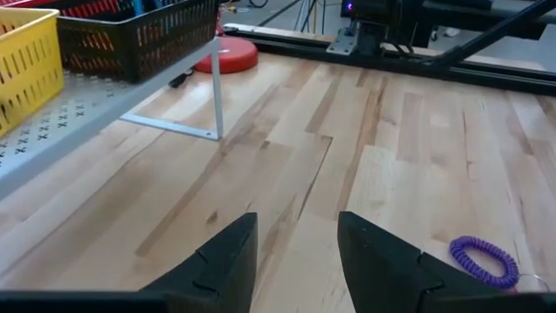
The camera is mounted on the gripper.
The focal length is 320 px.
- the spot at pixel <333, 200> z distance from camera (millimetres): 361
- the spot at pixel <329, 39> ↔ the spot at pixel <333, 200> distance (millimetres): 521
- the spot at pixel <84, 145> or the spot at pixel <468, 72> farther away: spot at pixel <468, 72>
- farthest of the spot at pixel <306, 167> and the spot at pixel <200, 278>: spot at pixel <306, 167>
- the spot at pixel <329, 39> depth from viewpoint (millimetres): 764
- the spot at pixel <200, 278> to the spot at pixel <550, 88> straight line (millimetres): 749
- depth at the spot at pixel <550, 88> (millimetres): 591
